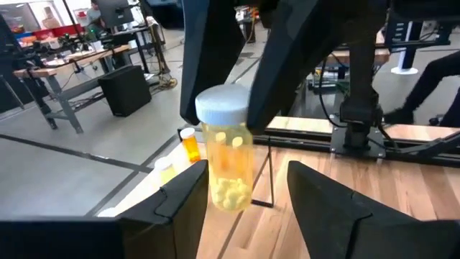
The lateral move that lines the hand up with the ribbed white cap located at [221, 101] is 14 millimeters left.
